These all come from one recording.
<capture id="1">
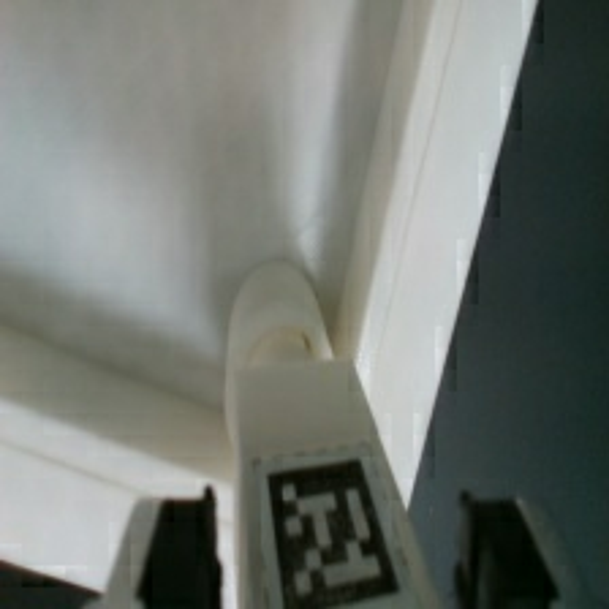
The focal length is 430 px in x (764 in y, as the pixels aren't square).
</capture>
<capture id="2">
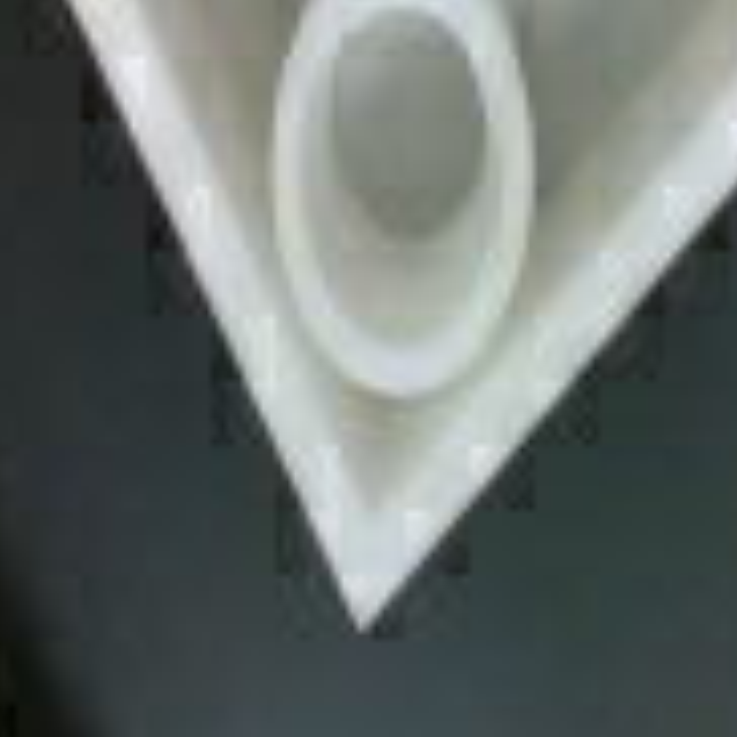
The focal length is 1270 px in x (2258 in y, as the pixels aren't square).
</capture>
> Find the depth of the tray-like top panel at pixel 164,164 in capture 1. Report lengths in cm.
From where the picture was taken, the tray-like top panel at pixel 164,164 in capture 1 is about 13 cm away.
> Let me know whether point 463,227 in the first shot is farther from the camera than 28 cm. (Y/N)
N
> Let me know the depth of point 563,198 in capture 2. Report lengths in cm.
Relative to the camera, point 563,198 in capture 2 sits at a depth of 18 cm.
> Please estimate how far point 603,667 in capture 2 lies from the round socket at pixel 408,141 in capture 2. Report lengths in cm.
Point 603,667 in capture 2 and the round socket at pixel 408,141 in capture 2 sit about 6 cm from each other.
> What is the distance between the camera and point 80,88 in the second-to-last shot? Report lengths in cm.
The range from the camera to point 80,88 in the second-to-last shot is 12 cm.
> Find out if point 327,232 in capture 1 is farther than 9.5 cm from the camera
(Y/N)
Y
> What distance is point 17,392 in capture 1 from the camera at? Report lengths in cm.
Relative to the camera, point 17,392 in capture 1 sits at a depth of 11 cm.
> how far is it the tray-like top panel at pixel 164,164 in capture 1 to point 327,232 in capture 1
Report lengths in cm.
The distance separating the tray-like top panel at pixel 164,164 in capture 1 and point 327,232 in capture 1 is roughly 5 cm.
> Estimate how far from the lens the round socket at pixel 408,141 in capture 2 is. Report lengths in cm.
In camera coordinates, the round socket at pixel 408,141 in capture 2 has a depth of 18 cm.
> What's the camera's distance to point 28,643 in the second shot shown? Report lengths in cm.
The distance from the camera to point 28,643 in the second shot shown is 20 cm.
